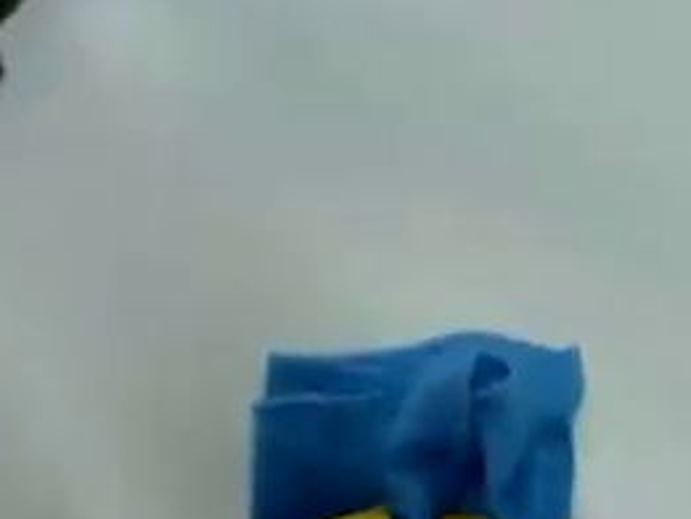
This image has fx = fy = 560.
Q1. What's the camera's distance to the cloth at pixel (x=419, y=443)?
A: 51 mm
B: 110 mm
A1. B

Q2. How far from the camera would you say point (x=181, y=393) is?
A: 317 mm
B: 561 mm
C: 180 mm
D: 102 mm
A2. C

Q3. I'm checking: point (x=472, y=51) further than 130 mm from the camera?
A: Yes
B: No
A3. A

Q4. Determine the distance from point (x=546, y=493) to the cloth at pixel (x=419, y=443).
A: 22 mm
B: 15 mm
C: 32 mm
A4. C

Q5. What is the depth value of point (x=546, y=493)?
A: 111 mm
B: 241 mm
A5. A

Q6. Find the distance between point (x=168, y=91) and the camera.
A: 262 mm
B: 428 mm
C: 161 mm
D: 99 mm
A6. A

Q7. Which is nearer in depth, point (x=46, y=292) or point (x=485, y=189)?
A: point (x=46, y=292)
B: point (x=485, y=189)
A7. B

